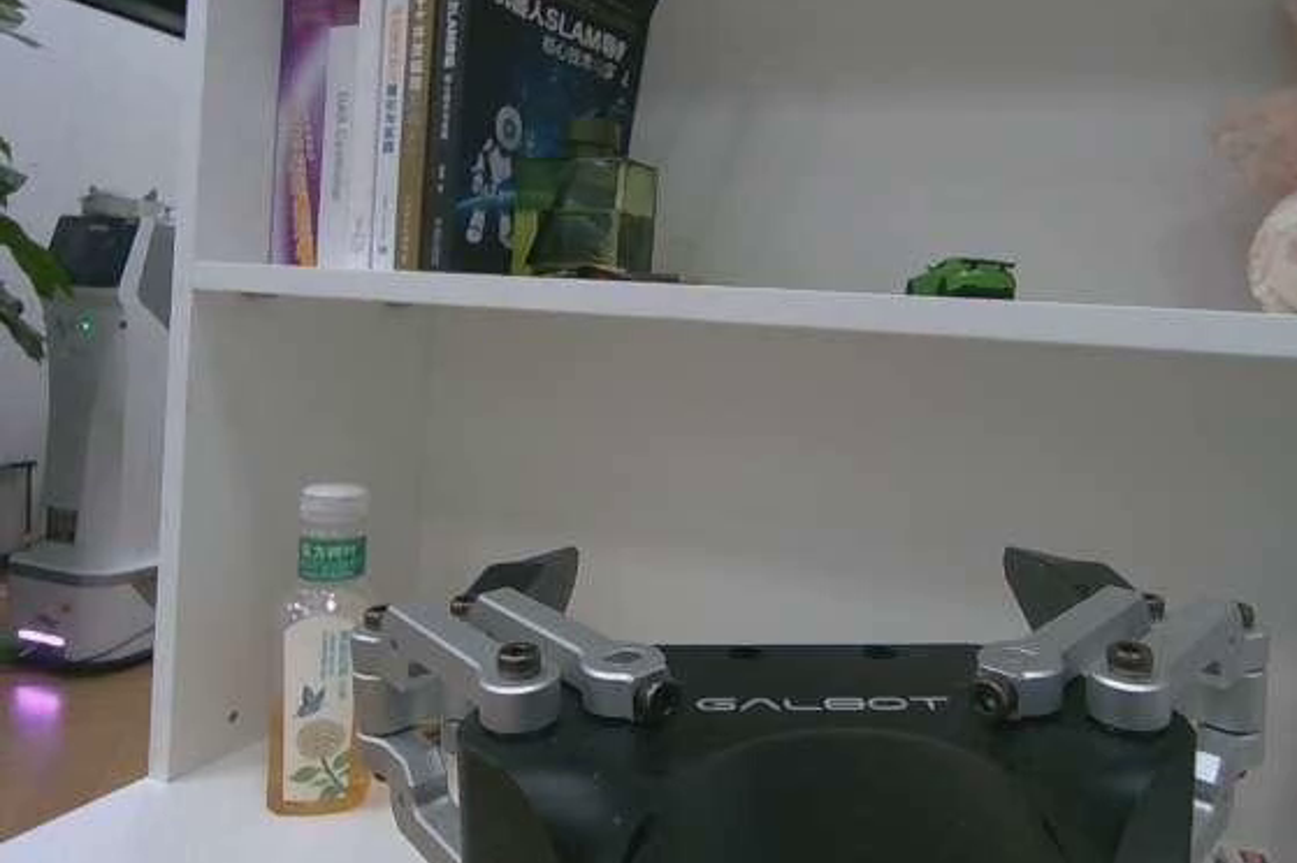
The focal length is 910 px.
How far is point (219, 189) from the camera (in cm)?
60.4
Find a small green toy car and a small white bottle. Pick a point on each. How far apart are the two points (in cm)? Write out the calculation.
Small green toy car: at (987, 279), depth ≈ 46.1 cm
Small white bottle: at (316, 778), depth ≈ 56.8 cm
Gap in the image plane ≈ 49.6 cm
Depth gap = 56.8 - 46.1 = 10.7 cm
Distance = sqrt(gap in the image plane^2 + depth gap^2) = sqrt(49.6^2 + 10.7^2) = 50.7 cm
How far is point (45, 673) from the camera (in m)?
2.516
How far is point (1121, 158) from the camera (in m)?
0.623
